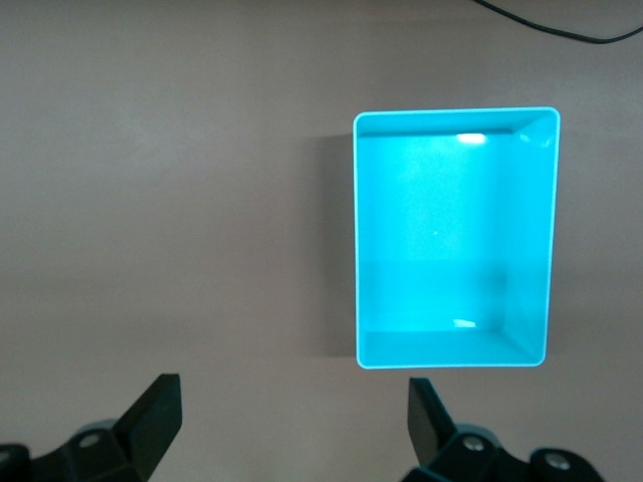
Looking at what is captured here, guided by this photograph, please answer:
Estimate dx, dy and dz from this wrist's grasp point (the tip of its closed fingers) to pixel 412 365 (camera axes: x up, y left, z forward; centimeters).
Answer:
(-10.1, -12.7, 34.5)

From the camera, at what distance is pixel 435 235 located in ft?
1.875

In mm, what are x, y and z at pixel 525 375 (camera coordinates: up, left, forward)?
(-206, -314, 599)

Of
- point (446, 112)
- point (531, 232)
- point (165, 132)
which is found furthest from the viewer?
point (165, 132)

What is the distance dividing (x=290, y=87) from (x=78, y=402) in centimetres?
60.5

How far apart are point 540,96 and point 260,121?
0.394m

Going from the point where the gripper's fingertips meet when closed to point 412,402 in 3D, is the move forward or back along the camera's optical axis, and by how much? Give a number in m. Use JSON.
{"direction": "back", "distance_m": 0.024}

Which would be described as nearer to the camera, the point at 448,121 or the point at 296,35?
the point at 448,121

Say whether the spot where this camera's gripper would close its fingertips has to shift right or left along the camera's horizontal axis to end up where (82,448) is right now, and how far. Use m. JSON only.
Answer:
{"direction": "left", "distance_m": 0.053}

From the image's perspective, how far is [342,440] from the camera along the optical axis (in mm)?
627

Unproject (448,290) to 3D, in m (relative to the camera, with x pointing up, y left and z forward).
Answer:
(-0.072, -0.187, 0.584)

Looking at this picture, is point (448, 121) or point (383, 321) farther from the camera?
point (383, 321)

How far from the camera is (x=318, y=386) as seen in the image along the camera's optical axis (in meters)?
0.614

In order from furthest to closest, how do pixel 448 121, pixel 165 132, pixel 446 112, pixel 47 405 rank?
pixel 47 405, pixel 165 132, pixel 448 121, pixel 446 112

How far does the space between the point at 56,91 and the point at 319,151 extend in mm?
393

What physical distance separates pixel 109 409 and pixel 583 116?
33.54 inches

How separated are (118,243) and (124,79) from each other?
24.0 centimetres

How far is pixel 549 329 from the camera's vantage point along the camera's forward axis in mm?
587

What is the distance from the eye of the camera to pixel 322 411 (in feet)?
2.035

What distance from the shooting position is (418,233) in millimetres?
572

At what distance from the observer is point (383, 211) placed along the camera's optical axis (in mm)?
569

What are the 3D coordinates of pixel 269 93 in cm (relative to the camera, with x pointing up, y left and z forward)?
(21.1, 7.7, 55.0)

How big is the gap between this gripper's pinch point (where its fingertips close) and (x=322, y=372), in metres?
0.469

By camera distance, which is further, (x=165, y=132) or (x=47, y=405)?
(x=47, y=405)

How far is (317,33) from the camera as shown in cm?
53.6

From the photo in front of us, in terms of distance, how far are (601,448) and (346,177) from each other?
0.590 metres

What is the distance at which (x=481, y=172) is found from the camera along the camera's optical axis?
555mm
